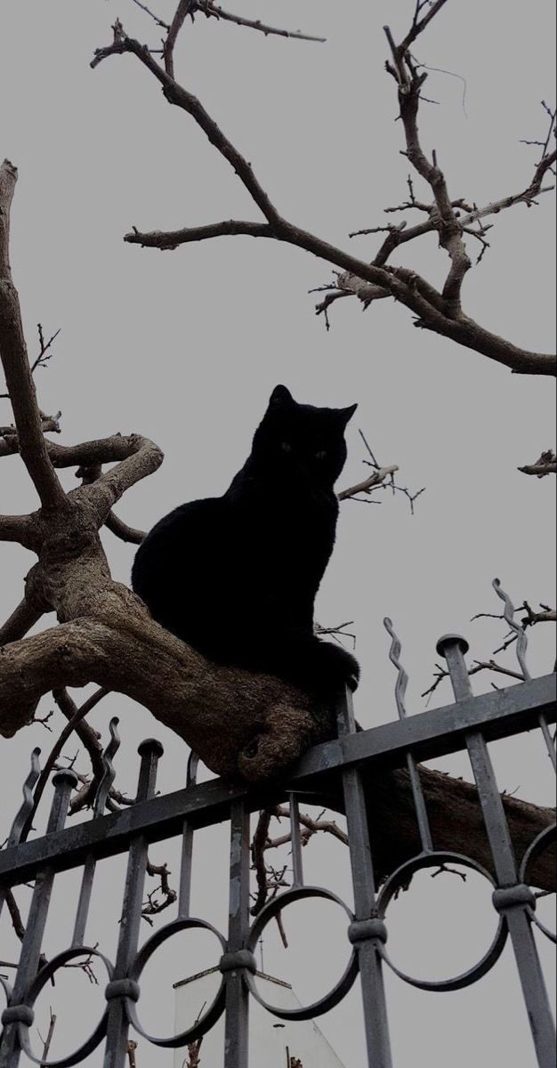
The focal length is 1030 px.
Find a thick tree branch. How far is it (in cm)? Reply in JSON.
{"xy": [448, 822], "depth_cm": 104.8}
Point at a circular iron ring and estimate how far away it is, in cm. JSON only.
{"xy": [339, 984], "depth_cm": 89.0}
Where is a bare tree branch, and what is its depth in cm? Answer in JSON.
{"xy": [383, 278], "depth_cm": 122.4}
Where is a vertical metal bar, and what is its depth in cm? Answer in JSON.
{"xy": [408, 755], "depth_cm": 98.8}
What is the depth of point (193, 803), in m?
1.070
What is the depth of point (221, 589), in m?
1.295
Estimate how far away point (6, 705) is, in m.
1.101
